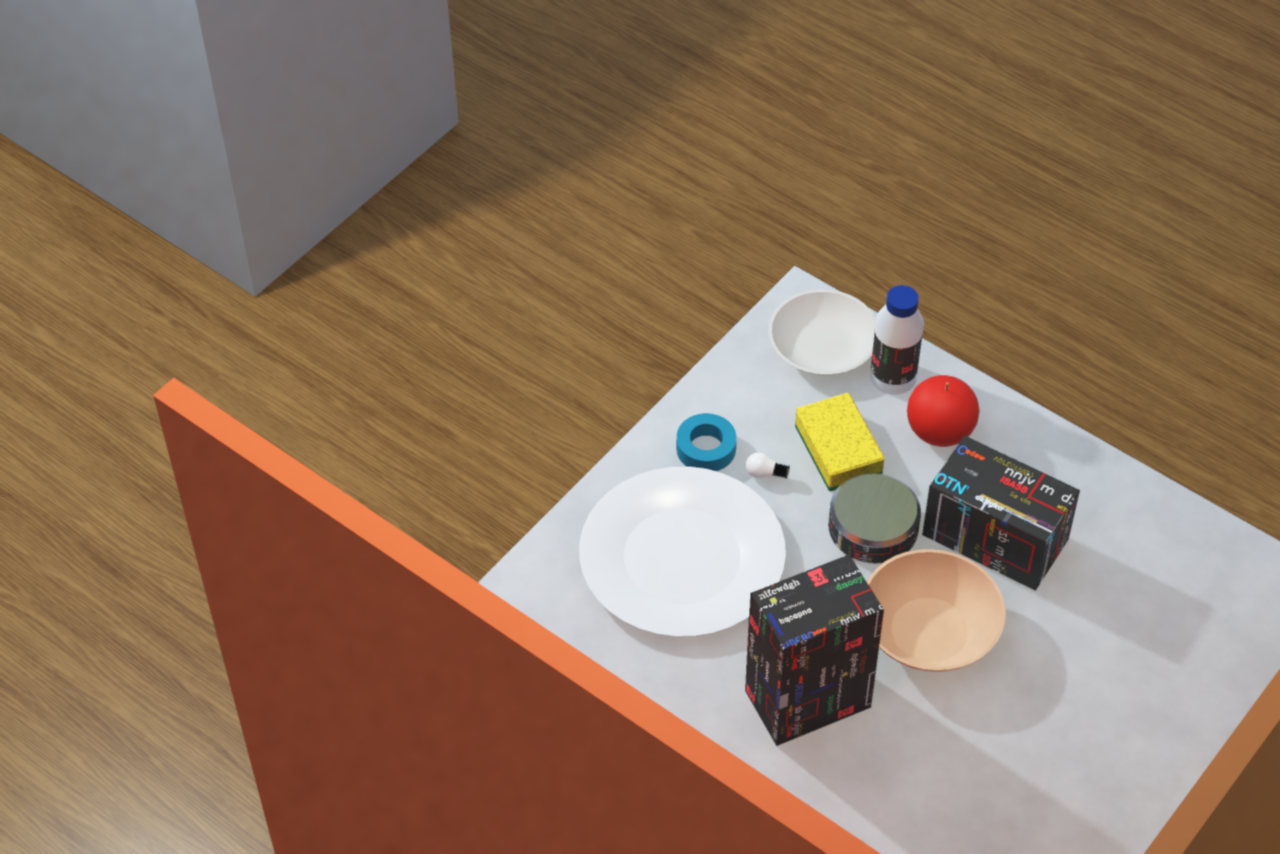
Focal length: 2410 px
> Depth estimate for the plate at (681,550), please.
roughly 2.25m
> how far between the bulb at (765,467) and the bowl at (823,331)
roughly 0.19m
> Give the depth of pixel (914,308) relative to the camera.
roughly 2.28m
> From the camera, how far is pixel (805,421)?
roughly 2.31m
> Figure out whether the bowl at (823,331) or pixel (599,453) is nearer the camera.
the bowl at (823,331)
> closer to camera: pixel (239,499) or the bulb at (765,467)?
pixel (239,499)
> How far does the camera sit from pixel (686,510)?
roughly 2.28m
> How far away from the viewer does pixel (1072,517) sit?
roughly 2.22m
